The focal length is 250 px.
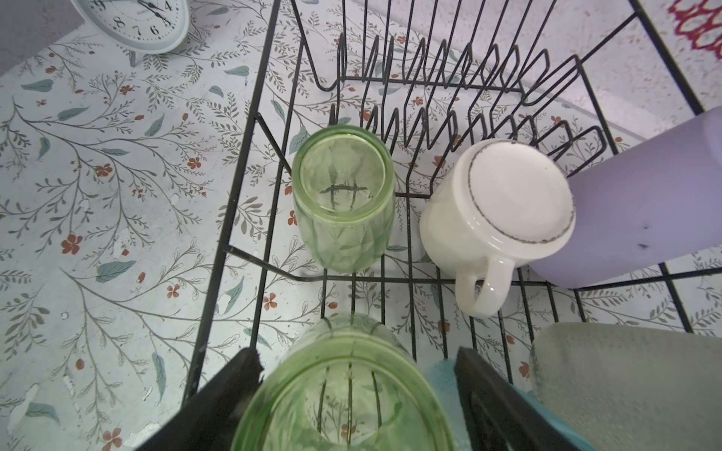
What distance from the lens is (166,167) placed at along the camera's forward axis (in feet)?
0.89

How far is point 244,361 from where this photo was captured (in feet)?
0.28

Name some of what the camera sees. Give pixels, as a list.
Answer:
- black wire dish rack (235, 183)

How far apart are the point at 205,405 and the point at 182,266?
212mm

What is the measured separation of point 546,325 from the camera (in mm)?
240

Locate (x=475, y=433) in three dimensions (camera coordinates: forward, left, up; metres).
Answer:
(0.081, -0.038, -0.065)

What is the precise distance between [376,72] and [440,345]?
0.32m

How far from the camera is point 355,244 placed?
16.8 centimetres

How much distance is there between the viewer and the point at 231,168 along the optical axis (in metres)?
0.28

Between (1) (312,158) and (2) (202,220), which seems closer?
(1) (312,158)

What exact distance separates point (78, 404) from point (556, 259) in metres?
0.38

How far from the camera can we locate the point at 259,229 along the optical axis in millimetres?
255

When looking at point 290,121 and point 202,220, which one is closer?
point 202,220

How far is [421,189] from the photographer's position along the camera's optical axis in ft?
0.92

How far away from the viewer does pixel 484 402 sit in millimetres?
75

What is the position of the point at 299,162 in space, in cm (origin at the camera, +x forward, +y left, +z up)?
(15.4, 3.6, 3.3)

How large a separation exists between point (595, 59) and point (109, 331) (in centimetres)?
61.0

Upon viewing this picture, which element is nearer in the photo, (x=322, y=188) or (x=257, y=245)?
(x=322, y=188)
